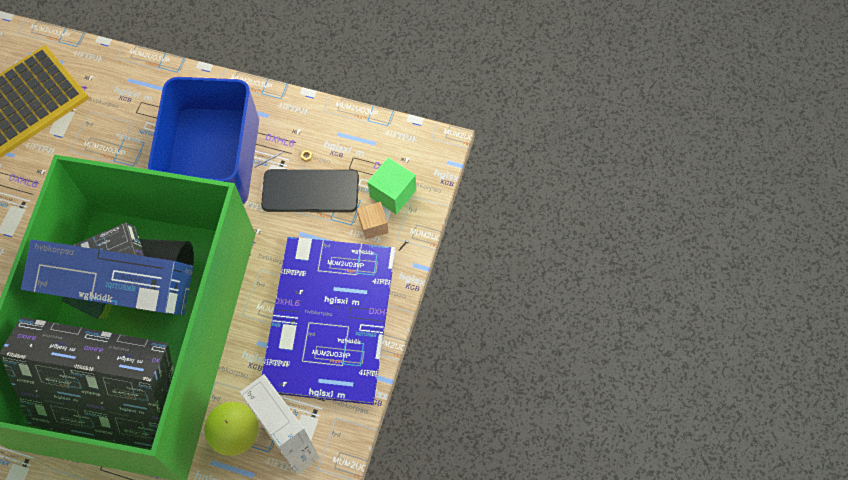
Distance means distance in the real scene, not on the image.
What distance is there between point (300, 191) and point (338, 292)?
0.593ft

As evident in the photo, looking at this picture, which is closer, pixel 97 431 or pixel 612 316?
pixel 97 431

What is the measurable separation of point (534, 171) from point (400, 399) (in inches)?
23.61

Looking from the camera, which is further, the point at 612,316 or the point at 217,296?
the point at 612,316

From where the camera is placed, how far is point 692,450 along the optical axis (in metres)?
2.050

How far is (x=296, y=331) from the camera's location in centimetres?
148.7

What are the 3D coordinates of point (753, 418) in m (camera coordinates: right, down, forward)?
(0.663, 0.359, 2.074)

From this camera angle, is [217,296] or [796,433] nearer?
[217,296]

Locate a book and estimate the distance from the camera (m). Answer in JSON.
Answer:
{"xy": [329, 320], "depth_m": 1.493}

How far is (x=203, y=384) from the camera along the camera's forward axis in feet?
4.656

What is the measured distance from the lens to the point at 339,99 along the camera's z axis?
166.0 centimetres

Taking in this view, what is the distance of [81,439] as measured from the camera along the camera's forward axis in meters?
1.270

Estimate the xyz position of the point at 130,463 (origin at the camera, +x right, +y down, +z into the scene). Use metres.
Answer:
(-0.385, 0.293, 1.351)

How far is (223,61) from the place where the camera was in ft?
8.027

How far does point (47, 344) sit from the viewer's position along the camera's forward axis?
132.5 centimetres

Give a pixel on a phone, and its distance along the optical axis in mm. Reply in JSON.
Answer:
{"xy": [310, 190], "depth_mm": 1585}

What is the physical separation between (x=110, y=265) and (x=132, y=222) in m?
0.256

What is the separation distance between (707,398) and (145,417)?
1.198 meters

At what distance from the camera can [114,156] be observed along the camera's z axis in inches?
64.01
